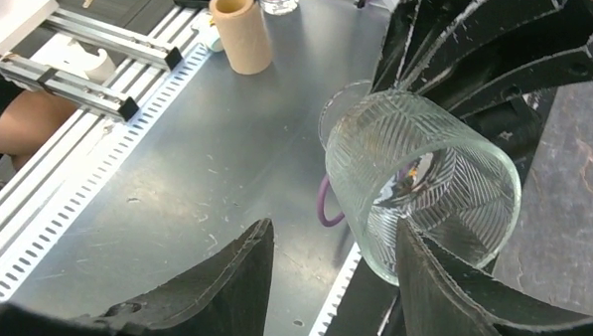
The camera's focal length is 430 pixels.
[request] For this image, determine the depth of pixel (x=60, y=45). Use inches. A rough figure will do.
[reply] approx. 29 inches
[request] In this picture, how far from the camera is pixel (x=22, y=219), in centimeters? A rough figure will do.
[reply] approx. 59 centimeters
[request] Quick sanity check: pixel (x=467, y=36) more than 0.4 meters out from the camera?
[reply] no
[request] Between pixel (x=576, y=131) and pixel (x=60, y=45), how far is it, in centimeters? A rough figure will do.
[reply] approx. 80 centimeters
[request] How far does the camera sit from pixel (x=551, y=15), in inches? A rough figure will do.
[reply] approx. 7 inches
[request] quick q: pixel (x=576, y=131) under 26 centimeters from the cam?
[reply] no
